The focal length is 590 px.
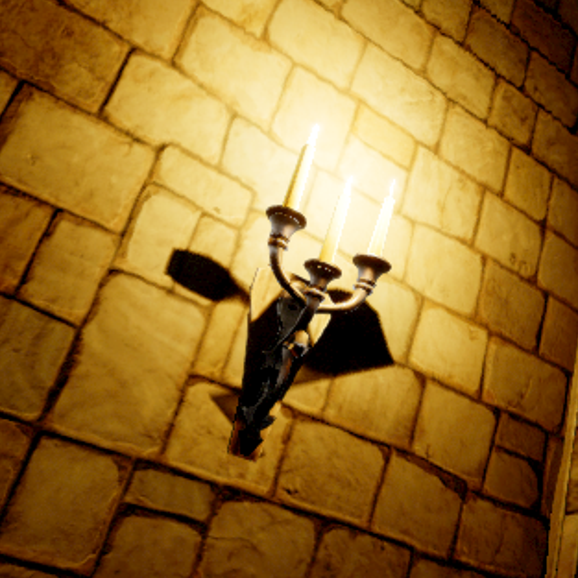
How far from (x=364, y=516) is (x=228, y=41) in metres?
1.71

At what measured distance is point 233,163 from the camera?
6.65 ft

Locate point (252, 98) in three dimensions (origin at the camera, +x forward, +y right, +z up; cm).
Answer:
(211, -12, 66)

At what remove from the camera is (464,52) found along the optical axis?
269 centimetres

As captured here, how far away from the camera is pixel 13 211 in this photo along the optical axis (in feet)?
5.54

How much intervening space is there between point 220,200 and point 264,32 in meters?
0.69

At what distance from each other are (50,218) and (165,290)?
1.23ft

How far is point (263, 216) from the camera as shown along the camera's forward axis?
2033 millimetres

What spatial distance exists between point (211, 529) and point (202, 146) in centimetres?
120

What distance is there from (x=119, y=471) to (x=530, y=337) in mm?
1758

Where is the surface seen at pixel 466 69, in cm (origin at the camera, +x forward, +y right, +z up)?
(266, 80, 98)

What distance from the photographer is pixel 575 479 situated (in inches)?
93.0

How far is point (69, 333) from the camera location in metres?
1.68

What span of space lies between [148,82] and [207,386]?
3.25ft

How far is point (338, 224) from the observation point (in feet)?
6.32

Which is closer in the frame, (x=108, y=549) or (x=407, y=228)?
(x=108, y=549)

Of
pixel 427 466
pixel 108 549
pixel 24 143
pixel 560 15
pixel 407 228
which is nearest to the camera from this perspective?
pixel 108 549

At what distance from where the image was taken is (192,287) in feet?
6.14

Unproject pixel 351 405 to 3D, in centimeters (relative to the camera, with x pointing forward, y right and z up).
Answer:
(203, 22, -41)

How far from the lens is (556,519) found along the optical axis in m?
2.33

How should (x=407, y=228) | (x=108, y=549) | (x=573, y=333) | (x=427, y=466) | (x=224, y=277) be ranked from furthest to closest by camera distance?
1. (x=573, y=333)
2. (x=407, y=228)
3. (x=427, y=466)
4. (x=224, y=277)
5. (x=108, y=549)

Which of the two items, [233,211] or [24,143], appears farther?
[233,211]

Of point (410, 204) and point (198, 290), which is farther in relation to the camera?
point (410, 204)
